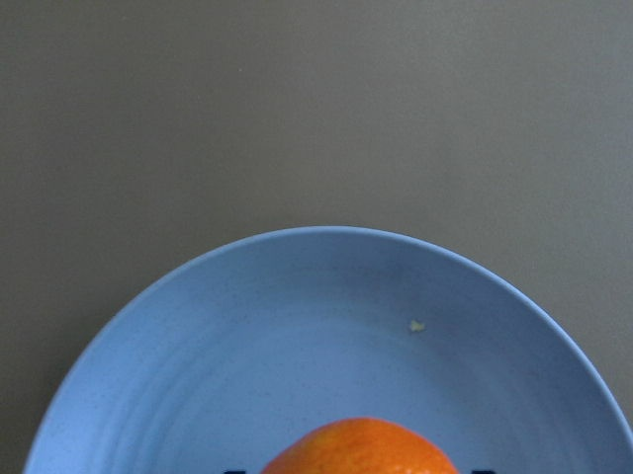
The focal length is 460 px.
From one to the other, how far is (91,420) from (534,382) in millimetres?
172

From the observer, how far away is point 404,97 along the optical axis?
21.7 centimetres

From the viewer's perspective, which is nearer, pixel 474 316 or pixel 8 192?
pixel 474 316

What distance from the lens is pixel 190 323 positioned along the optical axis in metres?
0.186

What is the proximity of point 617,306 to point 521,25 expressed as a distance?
0.455 feet

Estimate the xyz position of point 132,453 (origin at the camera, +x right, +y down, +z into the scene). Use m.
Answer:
(-0.075, 0.088, 0.184)

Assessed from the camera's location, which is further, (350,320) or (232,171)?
(232,171)

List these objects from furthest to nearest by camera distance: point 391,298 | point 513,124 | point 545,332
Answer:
point 513,124, point 391,298, point 545,332

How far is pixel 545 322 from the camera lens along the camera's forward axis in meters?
0.166

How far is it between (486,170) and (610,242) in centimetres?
6.2

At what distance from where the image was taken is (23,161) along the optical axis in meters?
0.219

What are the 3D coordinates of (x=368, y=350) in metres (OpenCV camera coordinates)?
(0.021, 0.048, 0.192)

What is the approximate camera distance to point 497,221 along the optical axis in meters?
0.205

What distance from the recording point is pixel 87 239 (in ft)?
0.693

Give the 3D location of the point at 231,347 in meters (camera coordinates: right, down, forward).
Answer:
(-0.036, 0.047, 0.191)

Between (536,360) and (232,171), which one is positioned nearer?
(536,360)

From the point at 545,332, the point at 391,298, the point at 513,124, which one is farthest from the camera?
the point at 513,124

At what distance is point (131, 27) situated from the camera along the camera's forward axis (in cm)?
23.0

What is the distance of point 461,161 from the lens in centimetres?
21.1

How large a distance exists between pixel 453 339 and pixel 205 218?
0.121 metres

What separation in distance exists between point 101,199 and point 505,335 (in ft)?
0.613

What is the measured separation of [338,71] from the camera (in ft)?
0.726

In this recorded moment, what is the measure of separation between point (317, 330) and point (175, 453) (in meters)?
0.077
